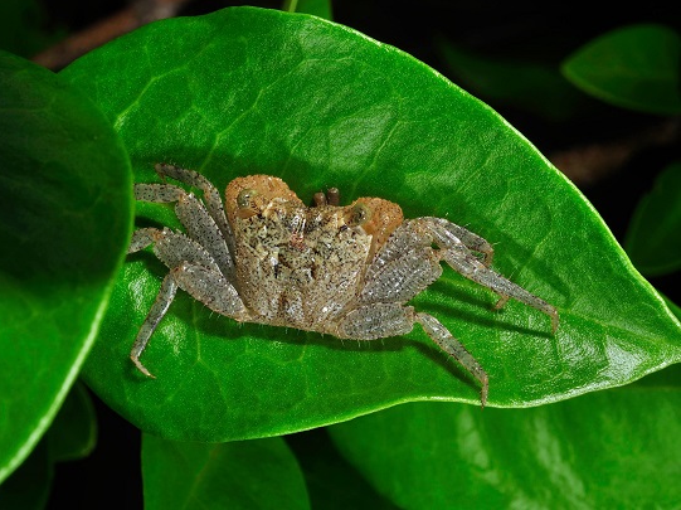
1. The crab — depth, in centimeters? Just the number.
16.2
2. what depth is the point at (147,53) at
Use centimeters. Just the number.
13.4
3. The point at (478,33) — depth, in centimeters? Just the number.
22.6
4. What's the camera's distance to the point at (416,199), in centimeters? Just the number.
13.6
5. i need the depth for the point at (476,336)
Use centimeters. Just the number.
13.7
6. How far off is the point at (147,53) from the crab seen at (310,262), in centimeters? Just the number.
3.9
